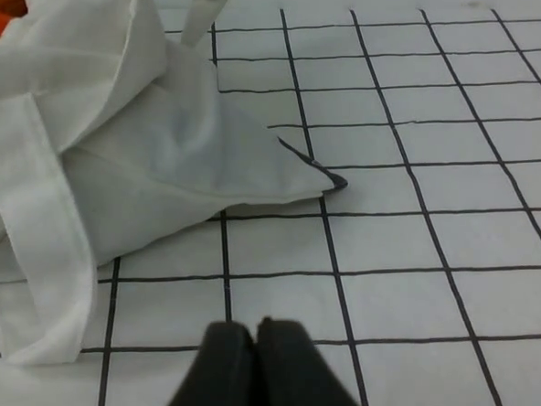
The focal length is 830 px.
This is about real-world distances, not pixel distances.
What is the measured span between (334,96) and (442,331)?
191mm

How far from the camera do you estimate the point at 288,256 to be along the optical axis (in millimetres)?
380

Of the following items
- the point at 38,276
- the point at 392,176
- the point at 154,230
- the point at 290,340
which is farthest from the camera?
the point at 392,176

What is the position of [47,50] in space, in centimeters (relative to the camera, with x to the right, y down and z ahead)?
(-8.1, -5.5, 29.5)

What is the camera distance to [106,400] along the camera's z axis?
1.028 feet

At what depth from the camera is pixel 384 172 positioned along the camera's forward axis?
1.425 feet

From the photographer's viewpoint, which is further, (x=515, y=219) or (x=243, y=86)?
(x=243, y=86)

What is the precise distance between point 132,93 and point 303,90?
0.198 metres

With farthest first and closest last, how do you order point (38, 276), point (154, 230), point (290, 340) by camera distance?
1. point (154, 230)
2. point (38, 276)
3. point (290, 340)

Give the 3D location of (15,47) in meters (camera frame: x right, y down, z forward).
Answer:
(-0.090, -0.055, 0.286)

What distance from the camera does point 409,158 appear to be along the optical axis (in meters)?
0.446

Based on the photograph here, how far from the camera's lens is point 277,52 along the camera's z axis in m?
0.537

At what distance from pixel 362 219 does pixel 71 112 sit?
161 mm

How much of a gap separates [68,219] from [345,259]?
14.2 centimetres

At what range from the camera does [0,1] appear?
0.348m

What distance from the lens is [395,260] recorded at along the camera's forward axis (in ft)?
1.249

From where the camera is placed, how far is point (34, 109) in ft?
0.942

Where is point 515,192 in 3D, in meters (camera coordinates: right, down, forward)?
(0.123, -0.006, 0.424)

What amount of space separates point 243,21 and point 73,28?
280 millimetres

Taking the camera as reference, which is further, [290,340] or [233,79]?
[233,79]

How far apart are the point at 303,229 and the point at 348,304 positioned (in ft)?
0.167

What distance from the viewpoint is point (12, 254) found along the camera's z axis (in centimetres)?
34.2

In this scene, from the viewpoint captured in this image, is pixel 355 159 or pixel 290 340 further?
pixel 355 159
